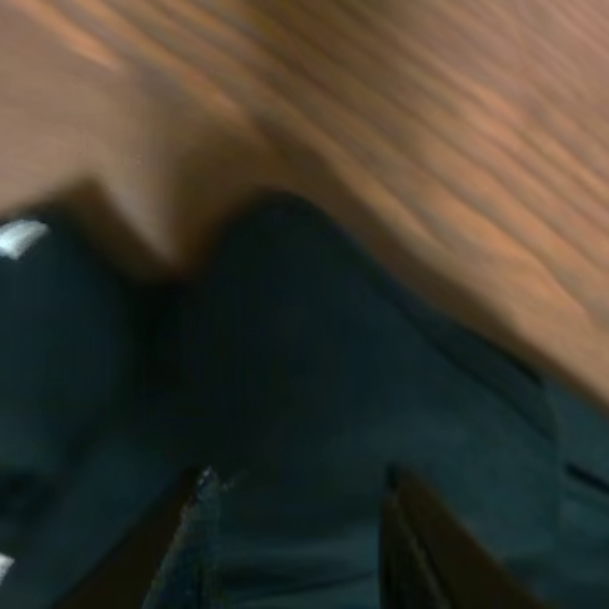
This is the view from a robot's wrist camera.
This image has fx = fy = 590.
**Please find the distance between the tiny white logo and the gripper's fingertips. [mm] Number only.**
155

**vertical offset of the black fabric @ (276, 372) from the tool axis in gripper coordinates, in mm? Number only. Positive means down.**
59

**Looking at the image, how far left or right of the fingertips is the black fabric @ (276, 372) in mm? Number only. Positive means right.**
-4

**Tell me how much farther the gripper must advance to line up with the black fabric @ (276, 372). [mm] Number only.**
121

